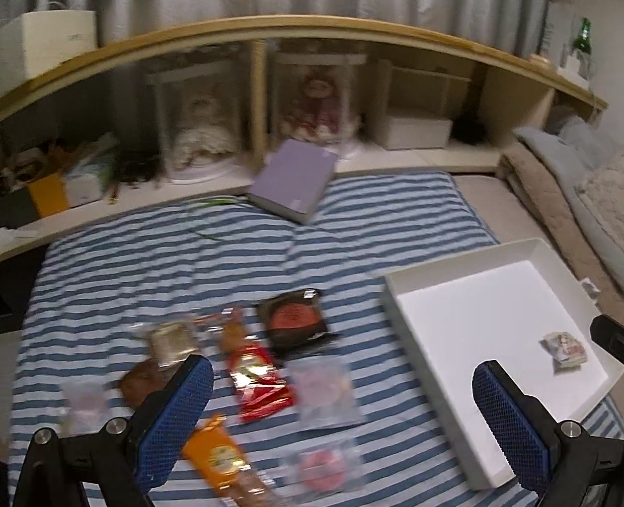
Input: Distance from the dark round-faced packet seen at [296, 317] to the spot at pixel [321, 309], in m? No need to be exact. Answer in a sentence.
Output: A straight line from the spot at pixel [321, 309] to the dark round-faced packet seen at [296, 317] would be 0.03 m long.
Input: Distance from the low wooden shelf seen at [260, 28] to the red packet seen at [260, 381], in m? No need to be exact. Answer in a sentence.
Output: A straight line from the red packet seen at [260, 381] to the low wooden shelf seen at [260, 28] would be 0.44 m long.
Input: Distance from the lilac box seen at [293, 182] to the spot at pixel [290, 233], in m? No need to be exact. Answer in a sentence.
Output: A straight line from the spot at pixel [290, 233] to the lilac box seen at [293, 182] would be 0.08 m long.
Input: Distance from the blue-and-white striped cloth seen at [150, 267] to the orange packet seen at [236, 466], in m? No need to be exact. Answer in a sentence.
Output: A straight line from the orange packet seen at [236, 466] to the blue-and-white striped cloth seen at [150, 267] would be 0.28 m long.
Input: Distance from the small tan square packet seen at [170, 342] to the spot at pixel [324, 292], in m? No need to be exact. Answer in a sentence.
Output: A straight line from the spot at pixel [324, 292] to the small tan square packet seen at [170, 342] would be 0.19 m long.
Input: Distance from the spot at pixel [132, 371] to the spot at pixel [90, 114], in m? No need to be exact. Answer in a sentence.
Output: A straight line from the spot at pixel [90, 114] to the spot at pixel [132, 371] would be 0.63 m long.
